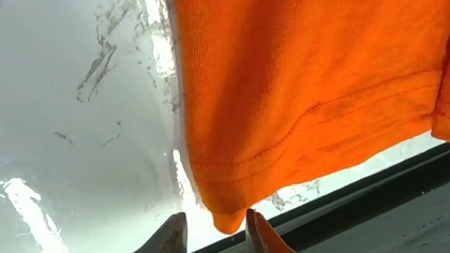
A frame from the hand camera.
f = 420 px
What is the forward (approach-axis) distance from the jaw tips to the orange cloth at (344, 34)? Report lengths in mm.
45 millimeters

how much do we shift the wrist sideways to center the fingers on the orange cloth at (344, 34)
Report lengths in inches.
Right 1.8 inches

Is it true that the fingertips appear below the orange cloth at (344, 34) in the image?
Yes

